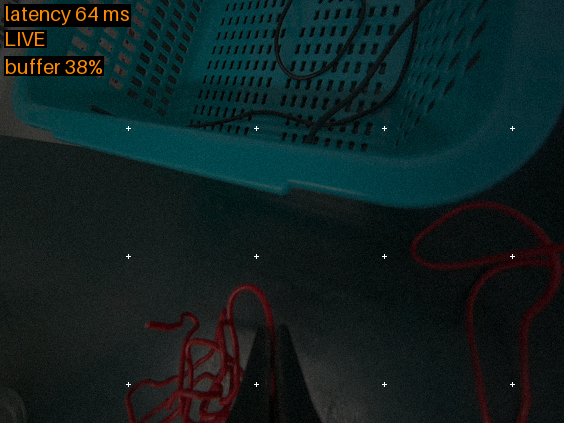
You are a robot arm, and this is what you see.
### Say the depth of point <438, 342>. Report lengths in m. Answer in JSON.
{"estimate_m": 0.145}

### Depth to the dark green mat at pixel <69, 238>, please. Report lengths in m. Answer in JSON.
{"estimate_m": 0.257}

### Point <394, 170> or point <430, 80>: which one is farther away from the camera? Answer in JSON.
{"estimate": "point <430, 80>"}

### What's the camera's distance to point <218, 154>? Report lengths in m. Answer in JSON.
{"estimate_m": 0.086}

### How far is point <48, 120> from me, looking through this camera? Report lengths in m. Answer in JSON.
{"estimate_m": 0.124}

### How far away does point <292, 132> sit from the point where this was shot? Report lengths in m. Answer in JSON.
{"estimate_m": 0.192}

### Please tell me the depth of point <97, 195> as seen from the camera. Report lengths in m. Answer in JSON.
{"estimate_m": 0.254}

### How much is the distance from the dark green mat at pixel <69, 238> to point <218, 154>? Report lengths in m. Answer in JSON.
{"estimate_m": 0.279}

